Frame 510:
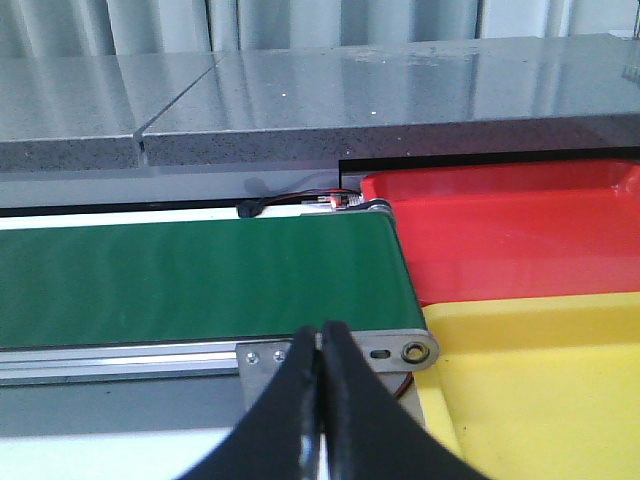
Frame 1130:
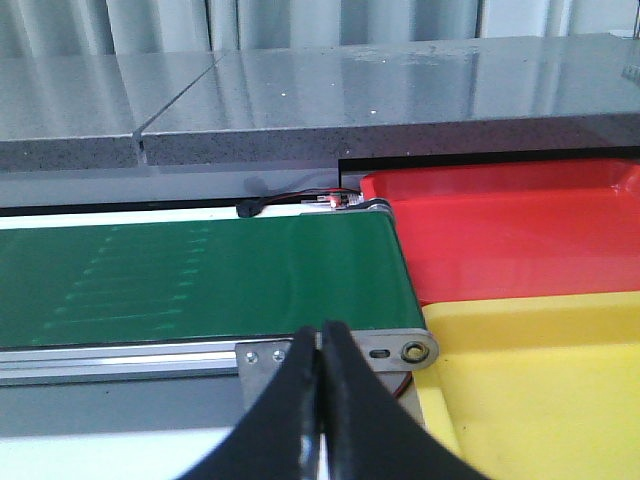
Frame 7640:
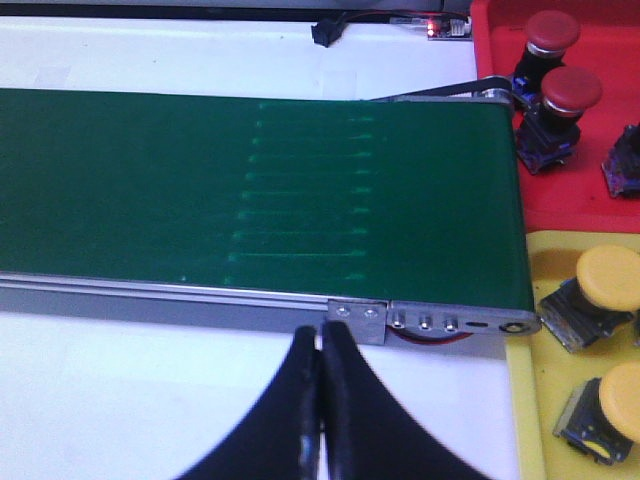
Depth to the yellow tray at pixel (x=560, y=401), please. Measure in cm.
roughly 30.3 centimetres
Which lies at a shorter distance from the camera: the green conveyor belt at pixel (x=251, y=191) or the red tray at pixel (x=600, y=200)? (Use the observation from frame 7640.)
the green conveyor belt
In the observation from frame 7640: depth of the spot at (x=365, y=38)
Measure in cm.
roughly 48.2 centimetres
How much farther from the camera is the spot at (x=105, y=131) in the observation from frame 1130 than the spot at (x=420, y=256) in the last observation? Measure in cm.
27.8 centimetres
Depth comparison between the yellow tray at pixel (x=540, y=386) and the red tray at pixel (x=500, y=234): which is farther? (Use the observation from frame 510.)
the red tray
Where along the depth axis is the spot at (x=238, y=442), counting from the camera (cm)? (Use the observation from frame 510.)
roughly 6.9 centimetres
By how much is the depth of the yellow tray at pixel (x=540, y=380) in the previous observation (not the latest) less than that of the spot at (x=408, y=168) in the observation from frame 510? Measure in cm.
25.3 centimetres
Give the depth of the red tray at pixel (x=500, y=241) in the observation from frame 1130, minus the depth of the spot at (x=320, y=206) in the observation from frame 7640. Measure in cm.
19.3 centimetres
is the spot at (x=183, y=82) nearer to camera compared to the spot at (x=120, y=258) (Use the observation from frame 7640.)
no
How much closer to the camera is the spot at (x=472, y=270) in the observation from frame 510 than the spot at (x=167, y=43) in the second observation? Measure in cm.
66.6 centimetres
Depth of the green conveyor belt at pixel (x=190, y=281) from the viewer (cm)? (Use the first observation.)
roughly 33.5 centimetres
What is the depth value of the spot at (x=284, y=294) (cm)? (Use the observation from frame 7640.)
roughly 27.8 centimetres
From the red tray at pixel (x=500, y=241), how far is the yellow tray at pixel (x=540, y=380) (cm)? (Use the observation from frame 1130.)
roughly 19.2 centimetres
